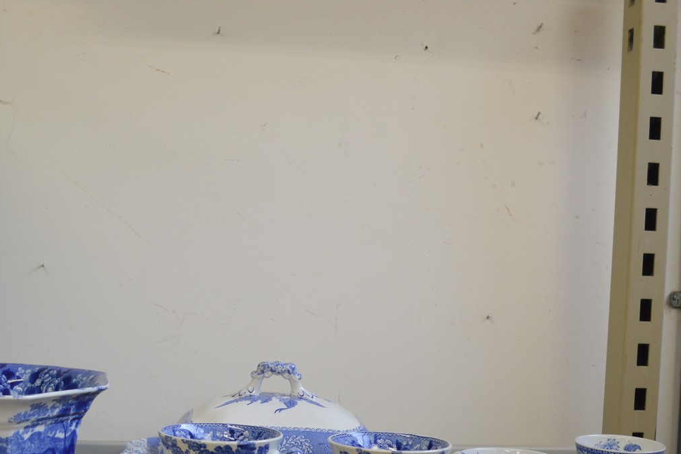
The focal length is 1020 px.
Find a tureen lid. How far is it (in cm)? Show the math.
Position in the image: (276, 406)
Opposite edges: (187, 412), (358, 418)
Apparent size = sqrt((358 - 187)^2 + (418 - 412)^2) = 171 px
True size: about 17.0 cm
Distance = focal length * true size / apparent size = 1020 * 17.0 / 171 = 101.4 cm
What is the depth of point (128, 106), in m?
1.232
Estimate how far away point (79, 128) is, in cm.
122.6
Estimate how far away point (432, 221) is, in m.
1.281
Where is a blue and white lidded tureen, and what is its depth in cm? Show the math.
Position in the image: (296, 431)
Opposite edges: (132, 442), (362, 431)
Apparent size = sqrt((362 - 132)^2 + (442 - 431)^2) = 230 px
True size: about 22.5 cm
Distance = focal length * true size / apparent size = 1020 * 22.5 / 230 = 99.8 cm
